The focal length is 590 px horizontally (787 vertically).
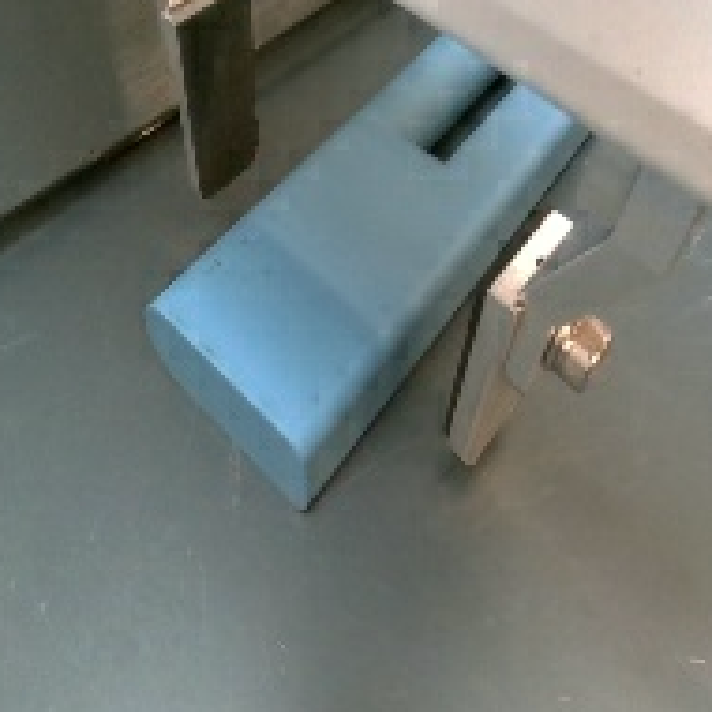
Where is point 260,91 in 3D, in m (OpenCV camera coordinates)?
(-0.034, -0.071, 0.209)

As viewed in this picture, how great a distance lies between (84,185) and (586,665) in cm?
17.0

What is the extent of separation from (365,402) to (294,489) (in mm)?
21

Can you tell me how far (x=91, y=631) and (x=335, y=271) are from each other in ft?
0.258

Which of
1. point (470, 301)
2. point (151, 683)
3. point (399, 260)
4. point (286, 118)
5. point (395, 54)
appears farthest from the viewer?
point (395, 54)

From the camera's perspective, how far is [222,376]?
12.2 centimetres

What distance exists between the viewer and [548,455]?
138mm

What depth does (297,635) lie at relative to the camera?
4.52 inches

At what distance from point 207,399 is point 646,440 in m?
0.103

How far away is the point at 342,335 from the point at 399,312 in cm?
1.4

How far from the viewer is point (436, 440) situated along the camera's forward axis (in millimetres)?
139

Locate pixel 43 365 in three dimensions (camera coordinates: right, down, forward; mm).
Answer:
(-81, 2, 146)

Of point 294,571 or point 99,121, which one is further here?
point 99,121

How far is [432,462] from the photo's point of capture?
13.6 centimetres

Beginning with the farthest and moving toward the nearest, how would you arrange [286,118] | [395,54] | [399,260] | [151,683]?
[395,54] → [286,118] → [399,260] → [151,683]

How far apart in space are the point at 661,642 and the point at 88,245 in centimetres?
16.2

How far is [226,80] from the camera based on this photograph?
0.141m

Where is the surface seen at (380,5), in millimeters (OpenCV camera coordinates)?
(9, -106, 240)

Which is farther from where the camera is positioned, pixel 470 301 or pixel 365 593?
pixel 470 301

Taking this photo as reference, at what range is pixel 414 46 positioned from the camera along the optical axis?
0.225 m

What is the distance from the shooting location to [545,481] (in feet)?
0.442

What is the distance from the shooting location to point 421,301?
13.5 cm

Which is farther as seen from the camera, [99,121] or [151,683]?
[99,121]
